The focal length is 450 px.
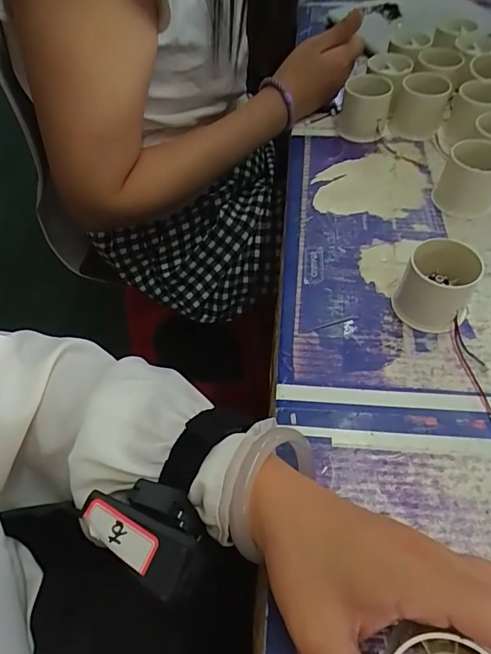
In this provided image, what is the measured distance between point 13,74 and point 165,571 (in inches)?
20.00

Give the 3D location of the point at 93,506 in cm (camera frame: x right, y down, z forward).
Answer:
(-8.1, 9.6, 23.9)

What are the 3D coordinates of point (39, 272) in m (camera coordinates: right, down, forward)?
(-0.507, -0.133, 1.106)

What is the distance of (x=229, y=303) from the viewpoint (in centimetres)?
63.9

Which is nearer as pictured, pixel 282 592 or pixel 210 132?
pixel 282 592

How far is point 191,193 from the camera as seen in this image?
537 millimetres

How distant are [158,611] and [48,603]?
0.235 ft

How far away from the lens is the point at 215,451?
0.803ft

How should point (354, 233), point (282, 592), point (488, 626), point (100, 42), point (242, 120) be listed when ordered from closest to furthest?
point (488, 626) < point (282, 592) < point (100, 42) < point (354, 233) < point (242, 120)

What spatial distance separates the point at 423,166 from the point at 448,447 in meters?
0.314

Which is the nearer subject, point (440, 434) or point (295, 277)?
point (440, 434)

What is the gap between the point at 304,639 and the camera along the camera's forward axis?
189 mm

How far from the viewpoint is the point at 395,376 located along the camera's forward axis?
327mm

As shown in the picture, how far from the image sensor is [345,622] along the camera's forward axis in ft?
0.609

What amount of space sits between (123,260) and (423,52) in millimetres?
450

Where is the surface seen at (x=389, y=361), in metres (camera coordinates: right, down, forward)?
(0.107, 0.026, 0.336)

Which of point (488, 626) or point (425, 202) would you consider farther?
point (425, 202)

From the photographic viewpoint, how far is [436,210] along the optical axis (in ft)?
1.425

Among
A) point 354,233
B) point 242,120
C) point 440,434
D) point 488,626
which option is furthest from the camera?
point 242,120

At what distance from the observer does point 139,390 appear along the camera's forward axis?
28.0 cm

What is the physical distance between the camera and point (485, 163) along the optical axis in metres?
0.408

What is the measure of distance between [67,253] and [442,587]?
2.345 feet

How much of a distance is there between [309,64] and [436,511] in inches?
17.85
